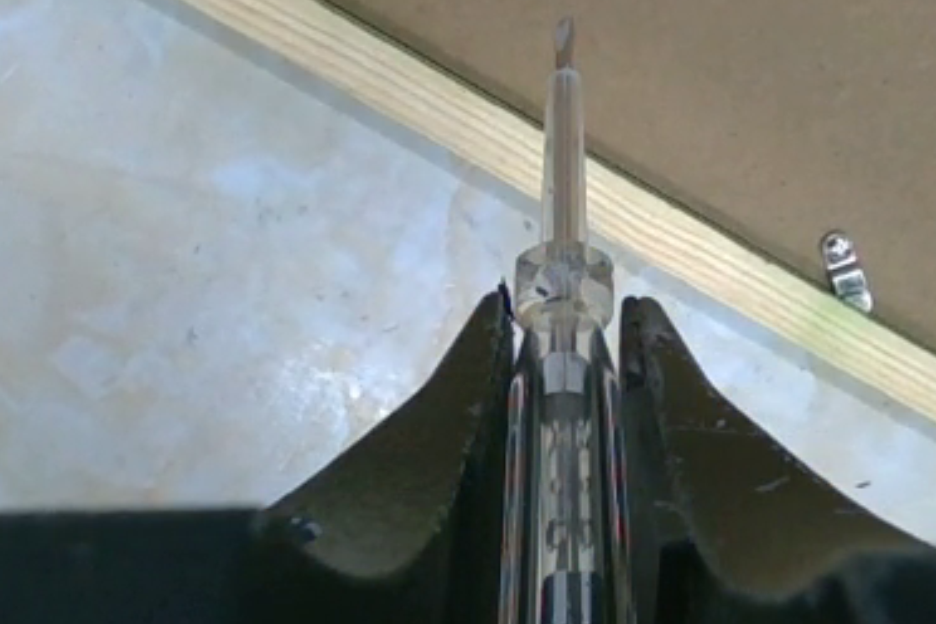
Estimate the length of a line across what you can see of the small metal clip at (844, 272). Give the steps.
True size ≈ 2.3 cm
Endpoints: (828, 231), (860, 311)
Size in the image = sqrt((860 - 828)^2 + (311 - 231)^2) = 86 px
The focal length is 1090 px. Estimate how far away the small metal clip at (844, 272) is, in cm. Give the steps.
Depth = focal length * true size / size in the image = 1090 * 2.3 / 86 = 29.2 cm
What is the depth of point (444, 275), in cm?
28.1
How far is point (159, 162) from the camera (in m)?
0.27
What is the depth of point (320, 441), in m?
0.29
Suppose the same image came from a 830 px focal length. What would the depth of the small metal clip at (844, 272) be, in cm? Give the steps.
Depth = focal length * true size / size in the image = 830 * 2.3 / 86 = 22.2 cm
